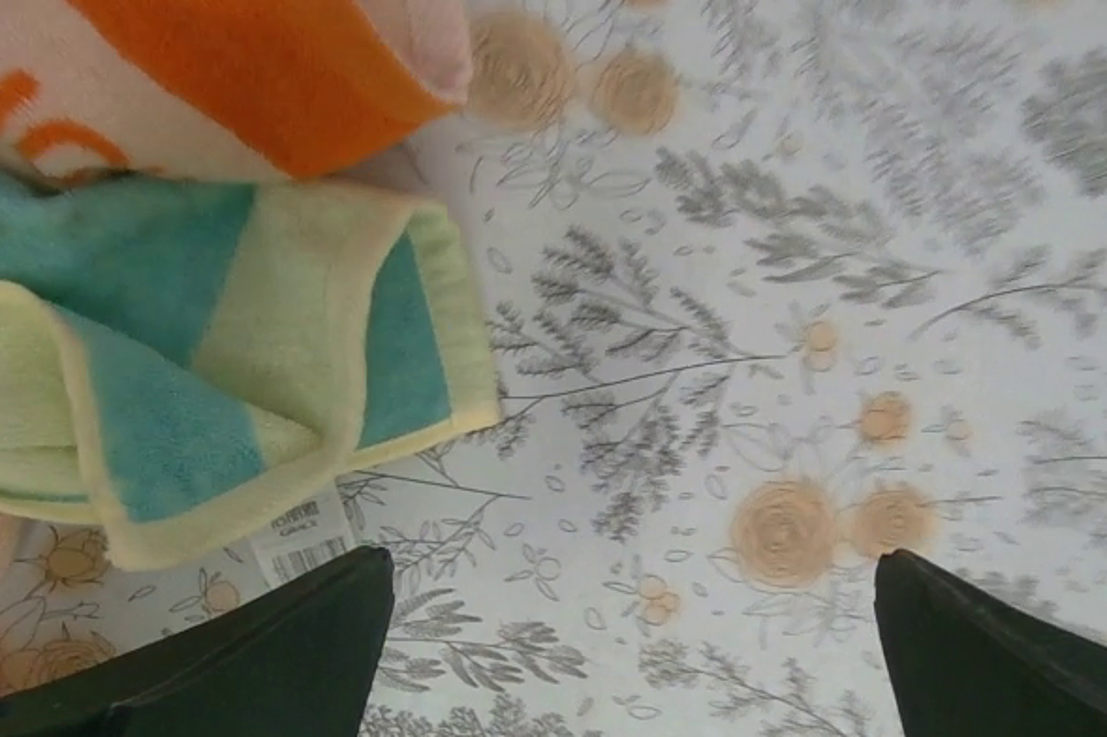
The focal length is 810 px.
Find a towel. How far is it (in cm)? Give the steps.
Position in the image: (147, 348)
Edges: (127, 566), (183, 183)
Size in the image = √((183 - 127)² + (566 - 183)²) = 387 px
Real size ≈ 11.0 cm
Distance = focal length × real size / size in the image = 810 × 11.0 / 387 = 23.0 cm
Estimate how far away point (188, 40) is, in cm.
19.7
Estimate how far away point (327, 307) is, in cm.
23.8
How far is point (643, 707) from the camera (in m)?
0.289
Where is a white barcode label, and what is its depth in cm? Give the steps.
Position in the image: (307, 536)
Edges: (259, 563), (345, 516)
Size in the image = √((345 - 259)² + (563 - 516)²) = 98 px
Real size ≈ 3.2 cm
Distance = focal length × real size / size in the image = 810 × 3.2 / 98 = 26.4 cm
